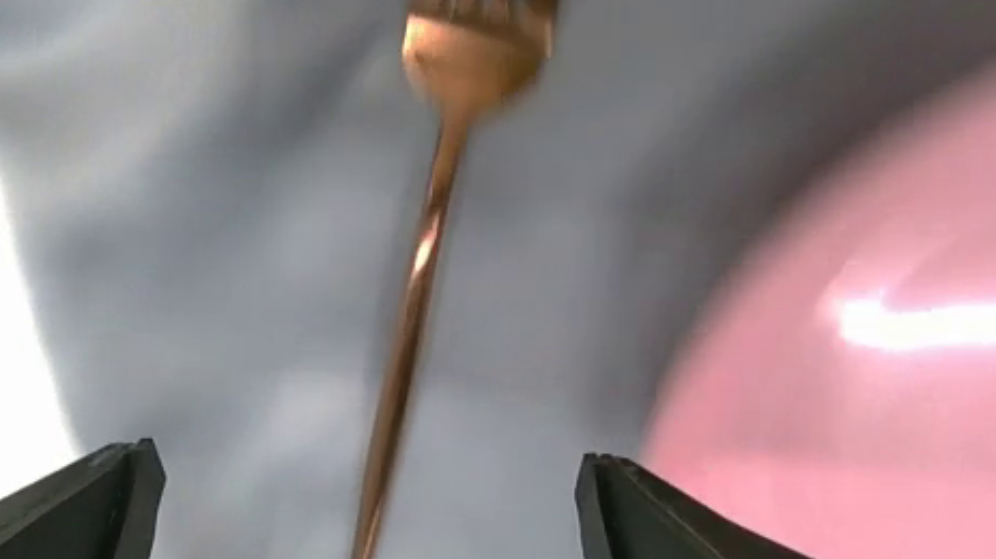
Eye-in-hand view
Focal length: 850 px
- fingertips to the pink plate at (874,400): 11.5 cm.
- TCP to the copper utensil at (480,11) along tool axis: 6.7 cm.
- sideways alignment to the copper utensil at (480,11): 2.1 cm to the right.
